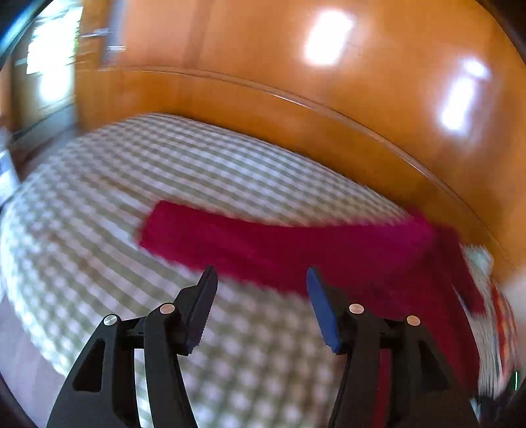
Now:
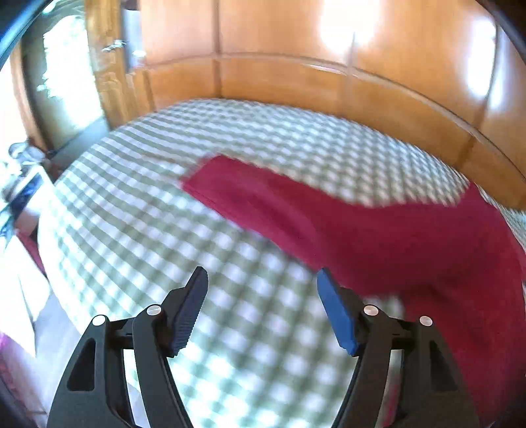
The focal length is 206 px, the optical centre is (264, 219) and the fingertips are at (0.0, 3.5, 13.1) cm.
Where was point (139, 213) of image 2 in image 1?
[95, 249]
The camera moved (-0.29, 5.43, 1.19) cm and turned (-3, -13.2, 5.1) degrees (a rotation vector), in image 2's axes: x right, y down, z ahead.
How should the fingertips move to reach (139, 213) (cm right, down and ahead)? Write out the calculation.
In image 1: (95, 249)
Lens distortion: too large to triangulate
Depth by eye ≈ 24.4 cm
Right of the camera ≈ -17.1 cm
Down from the camera ≈ -0.9 cm
Offset = (right, down, depth) - fingertips = (-17.1, -0.9, 24.4) - (0.0, 3.5, 13.1) = (-17.1, -4.4, 11.3) cm
If I closed now, would that point be between the fingertips? no
